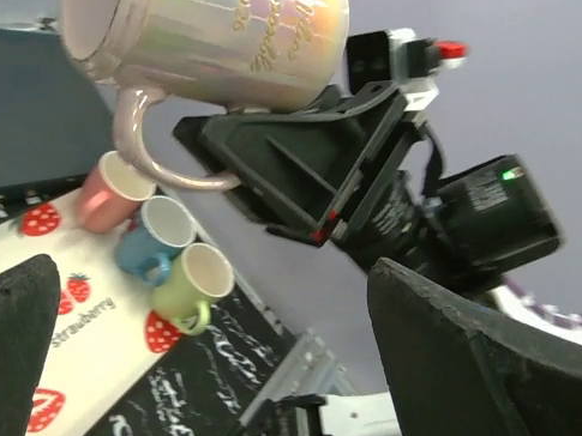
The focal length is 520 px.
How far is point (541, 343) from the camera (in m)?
0.084
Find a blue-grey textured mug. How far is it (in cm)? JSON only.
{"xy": [163, 234], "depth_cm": 69.8}
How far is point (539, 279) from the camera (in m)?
0.696
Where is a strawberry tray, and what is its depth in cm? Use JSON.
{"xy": [111, 335], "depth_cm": 65.8}
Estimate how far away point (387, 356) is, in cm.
13.2
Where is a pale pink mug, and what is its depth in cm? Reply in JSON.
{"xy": [118, 187], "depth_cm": 69.6}
